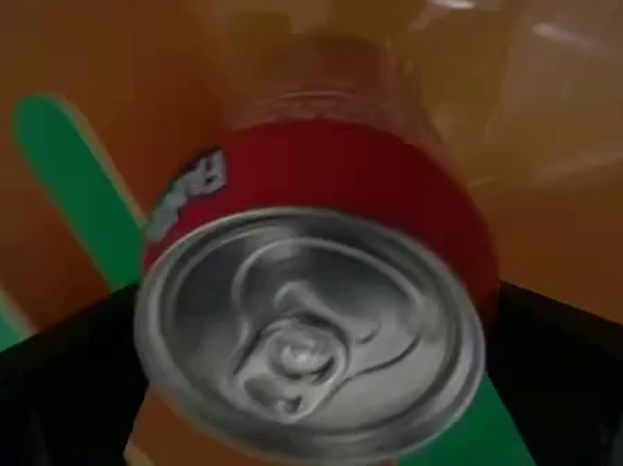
1. What is the separation between the fingertips and the red cylindrical metal soda can @ (317, 266)?
a. 2.3 cm
b. 3.8 cm
b
